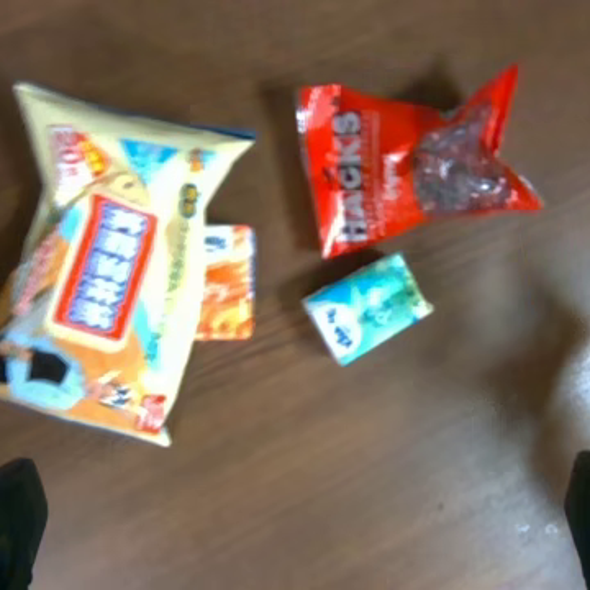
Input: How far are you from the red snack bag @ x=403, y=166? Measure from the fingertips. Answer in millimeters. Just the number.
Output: 285
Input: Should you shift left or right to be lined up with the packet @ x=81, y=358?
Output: left
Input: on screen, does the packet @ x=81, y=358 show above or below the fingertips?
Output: above
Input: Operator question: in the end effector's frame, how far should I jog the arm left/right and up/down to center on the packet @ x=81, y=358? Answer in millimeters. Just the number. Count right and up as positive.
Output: -138, -104
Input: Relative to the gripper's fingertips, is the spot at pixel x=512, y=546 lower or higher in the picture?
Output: lower
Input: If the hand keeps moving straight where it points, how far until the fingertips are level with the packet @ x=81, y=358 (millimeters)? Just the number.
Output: 202
